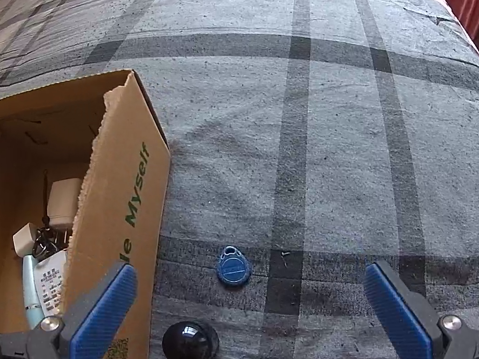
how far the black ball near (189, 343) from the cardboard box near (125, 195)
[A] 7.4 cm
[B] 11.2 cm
[B]
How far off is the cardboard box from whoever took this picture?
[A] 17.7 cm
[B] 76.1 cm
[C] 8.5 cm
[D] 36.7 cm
[A]
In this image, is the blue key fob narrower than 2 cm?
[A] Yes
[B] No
[B]
